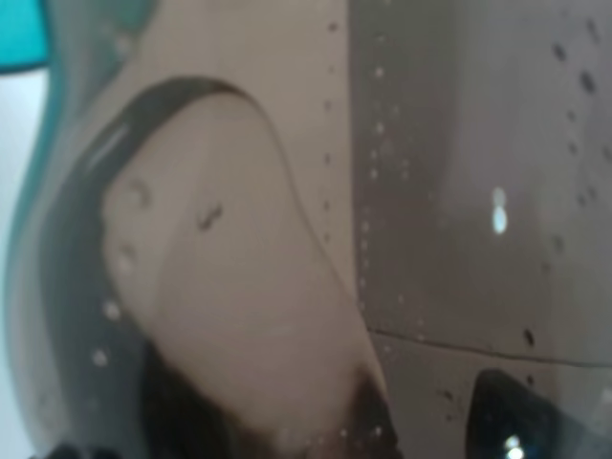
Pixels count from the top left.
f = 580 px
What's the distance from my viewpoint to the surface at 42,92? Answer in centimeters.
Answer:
About 20.1 cm.
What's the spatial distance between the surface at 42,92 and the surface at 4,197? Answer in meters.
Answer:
About 0.038 m.
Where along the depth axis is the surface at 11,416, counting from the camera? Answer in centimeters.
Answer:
About 20.6 cm.
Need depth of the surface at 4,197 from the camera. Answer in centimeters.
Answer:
About 20.0 cm.
